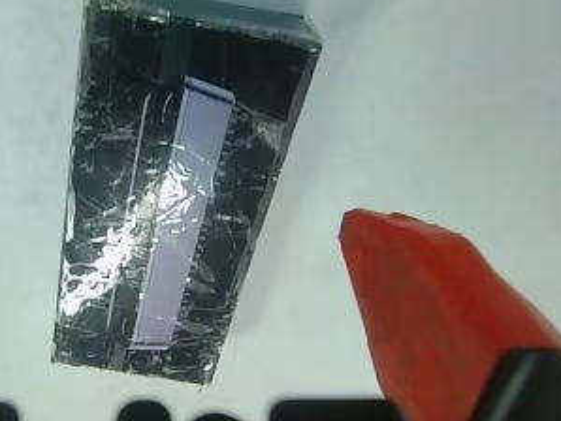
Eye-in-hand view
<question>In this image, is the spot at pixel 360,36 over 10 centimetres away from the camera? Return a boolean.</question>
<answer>True</answer>
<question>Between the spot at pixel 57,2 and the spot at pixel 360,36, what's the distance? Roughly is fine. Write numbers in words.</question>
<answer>Eight centimetres</answer>
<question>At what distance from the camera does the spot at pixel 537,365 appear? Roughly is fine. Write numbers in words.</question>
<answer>Eight centimetres</answer>
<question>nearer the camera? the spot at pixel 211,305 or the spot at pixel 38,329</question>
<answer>The spot at pixel 211,305</answer>
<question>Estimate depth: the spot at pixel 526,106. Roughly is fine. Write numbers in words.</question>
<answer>Eighteen centimetres</answer>
